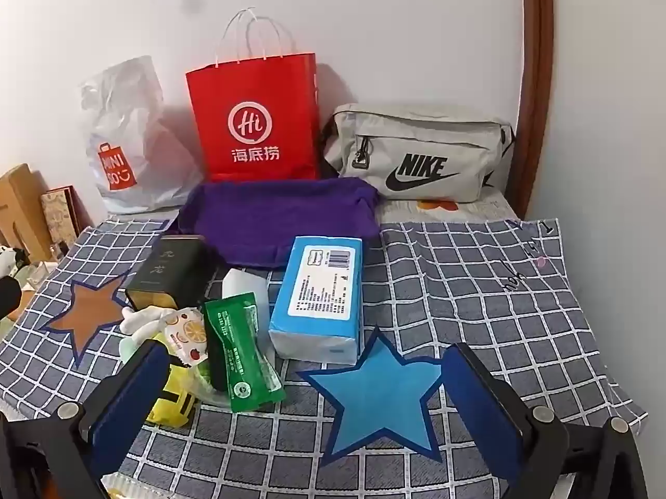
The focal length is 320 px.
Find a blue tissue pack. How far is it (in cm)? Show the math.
Position in the image: (315, 320)
Edge pixels: (277, 297), (360, 301)
Size in the image = √((360 − 277)² + (301 − 297)²) = 83 px
True size ≈ 9.0 cm
Depth = focal length × true size ÷ size in the image = 320 × 9.0 ÷ 83 = 34.7 cm
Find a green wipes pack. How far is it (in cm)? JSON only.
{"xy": [254, 384], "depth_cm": 29.5}
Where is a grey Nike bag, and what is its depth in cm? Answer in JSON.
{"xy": [416, 151], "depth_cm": 54.2}
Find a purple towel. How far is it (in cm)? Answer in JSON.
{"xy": [251, 222], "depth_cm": 56.9}
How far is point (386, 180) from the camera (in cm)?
57.9
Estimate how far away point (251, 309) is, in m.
0.342
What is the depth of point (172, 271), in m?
0.388
